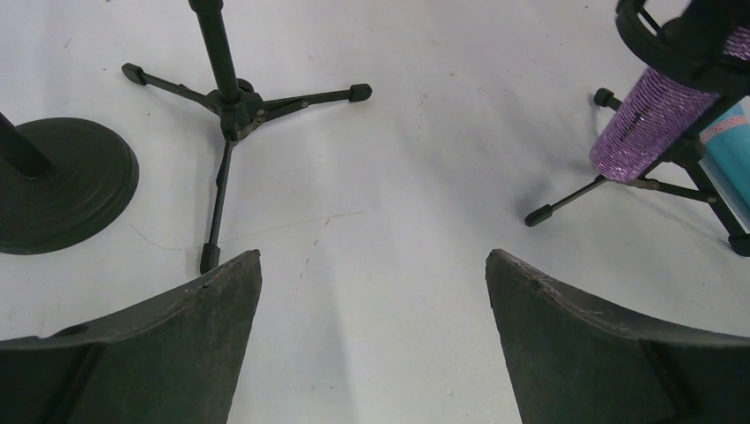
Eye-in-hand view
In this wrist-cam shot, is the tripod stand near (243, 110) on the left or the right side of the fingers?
left

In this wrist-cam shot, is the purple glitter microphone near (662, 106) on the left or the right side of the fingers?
right

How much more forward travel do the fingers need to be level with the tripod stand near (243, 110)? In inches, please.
6.3

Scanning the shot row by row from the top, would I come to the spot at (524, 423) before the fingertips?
no

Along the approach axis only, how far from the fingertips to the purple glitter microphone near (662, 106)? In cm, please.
9.6

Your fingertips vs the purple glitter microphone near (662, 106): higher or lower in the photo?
lower

